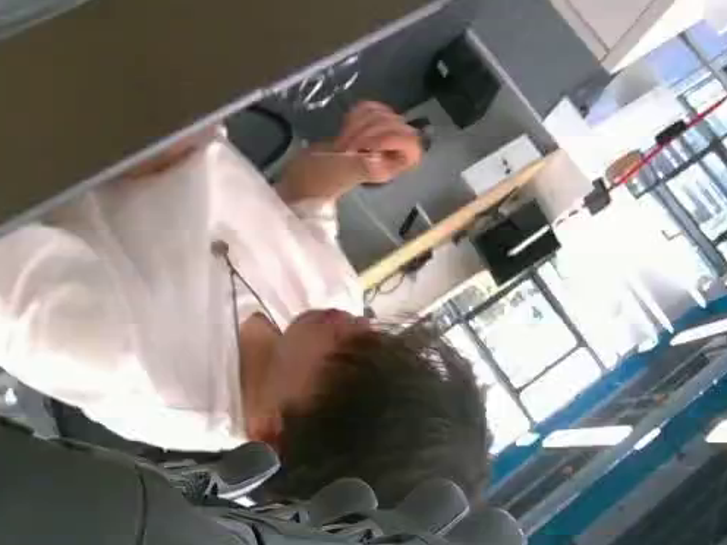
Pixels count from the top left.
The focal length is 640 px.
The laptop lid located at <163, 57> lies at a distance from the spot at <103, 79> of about 2.9 centimetres.
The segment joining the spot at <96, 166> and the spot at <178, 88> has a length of 5.1 centimetres.
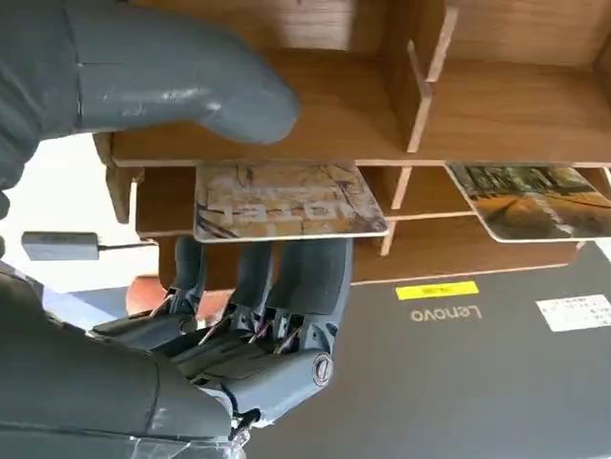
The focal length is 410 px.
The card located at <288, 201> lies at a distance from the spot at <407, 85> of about 6.5 centimetres.
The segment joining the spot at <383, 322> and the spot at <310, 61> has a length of 24.8 centimetres.
